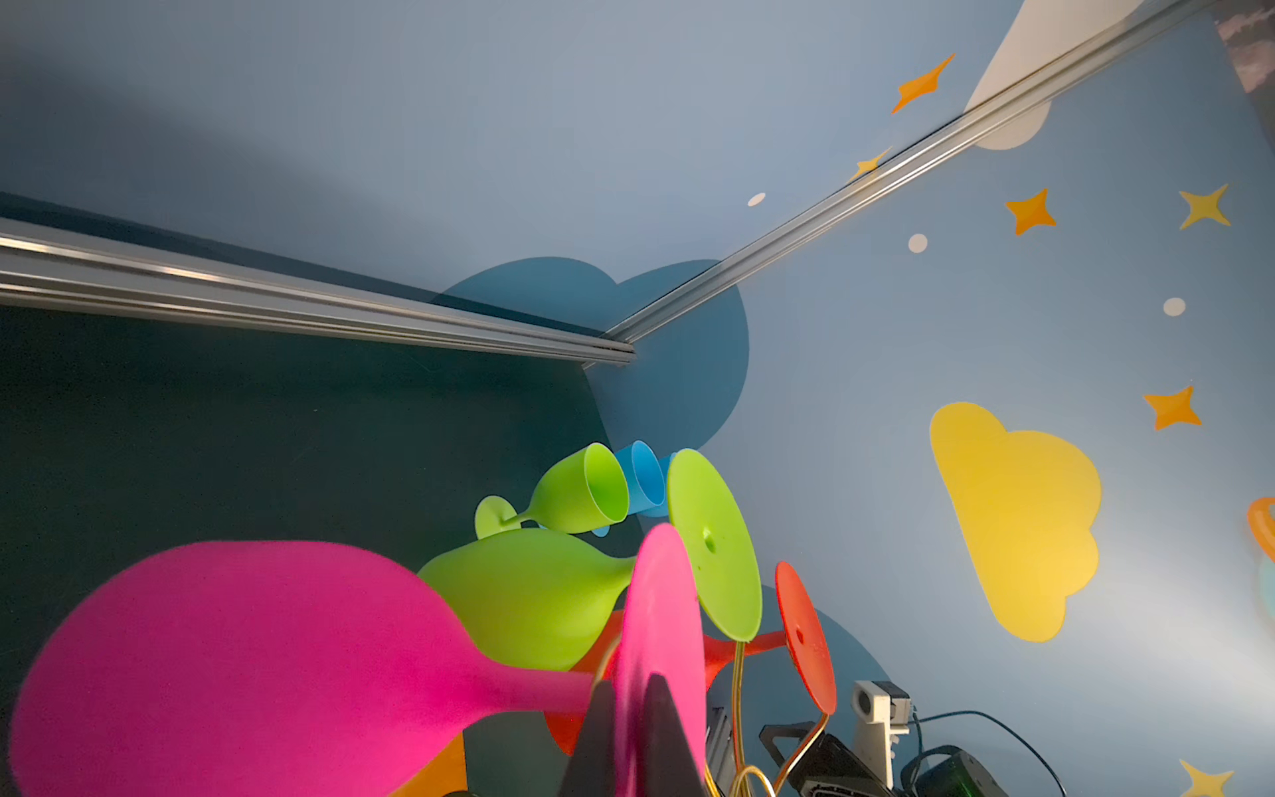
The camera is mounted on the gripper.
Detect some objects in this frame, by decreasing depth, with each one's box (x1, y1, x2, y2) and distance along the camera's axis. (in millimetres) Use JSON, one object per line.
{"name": "white camera", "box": [851, 681, 911, 789], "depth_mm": 455}
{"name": "green plastic goblet", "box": [474, 443, 630, 539], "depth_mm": 442}
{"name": "orange object", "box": [776, 562, 837, 715], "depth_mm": 250}
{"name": "green plastic goblet", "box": [418, 528, 636, 671], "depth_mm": 196}

